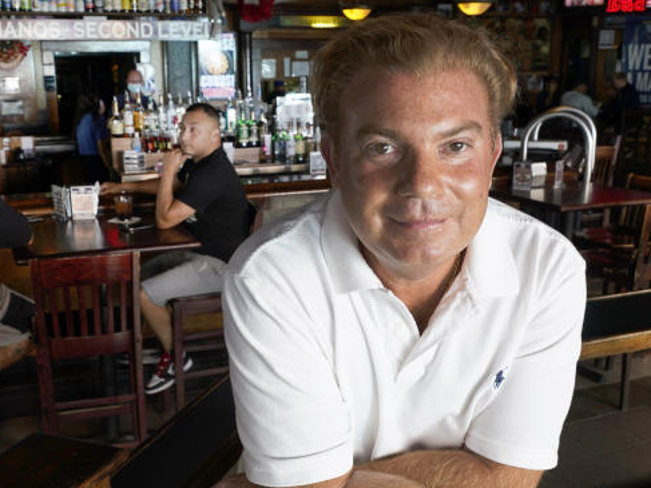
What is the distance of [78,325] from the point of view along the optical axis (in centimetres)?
393

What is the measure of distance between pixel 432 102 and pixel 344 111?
154 mm

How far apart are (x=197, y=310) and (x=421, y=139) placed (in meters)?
2.61

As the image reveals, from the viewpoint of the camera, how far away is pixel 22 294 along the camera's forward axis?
11.7 feet

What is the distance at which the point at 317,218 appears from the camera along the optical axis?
1.21 meters

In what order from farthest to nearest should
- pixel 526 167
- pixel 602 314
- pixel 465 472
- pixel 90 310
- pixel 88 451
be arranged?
pixel 526 167
pixel 90 310
pixel 602 314
pixel 465 472
pixel 88 451

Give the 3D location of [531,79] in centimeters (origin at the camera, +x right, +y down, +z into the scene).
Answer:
(386, -314, 1325)

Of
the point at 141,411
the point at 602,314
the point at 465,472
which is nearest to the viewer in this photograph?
the point at 465,472

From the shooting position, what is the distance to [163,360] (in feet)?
12.3

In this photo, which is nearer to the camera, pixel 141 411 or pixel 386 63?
pixel 386 63

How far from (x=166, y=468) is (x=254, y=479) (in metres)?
0.26

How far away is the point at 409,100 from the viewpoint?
1135 millimetres

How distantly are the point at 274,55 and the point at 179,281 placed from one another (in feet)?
28.0

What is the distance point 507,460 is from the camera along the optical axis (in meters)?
1.17

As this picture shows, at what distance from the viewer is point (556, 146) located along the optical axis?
297 inches

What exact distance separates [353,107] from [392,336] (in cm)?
40

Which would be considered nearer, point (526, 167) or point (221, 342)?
point (221, 342)

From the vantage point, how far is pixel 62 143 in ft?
25.6

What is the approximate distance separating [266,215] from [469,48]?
3517 mm

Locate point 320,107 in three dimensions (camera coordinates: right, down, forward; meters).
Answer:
(-0.01, -0.25, 1.25)

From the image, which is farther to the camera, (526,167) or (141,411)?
(526,167)

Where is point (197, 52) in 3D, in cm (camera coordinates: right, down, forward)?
(-180, -264, 930)

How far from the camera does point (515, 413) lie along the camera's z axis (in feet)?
3.86
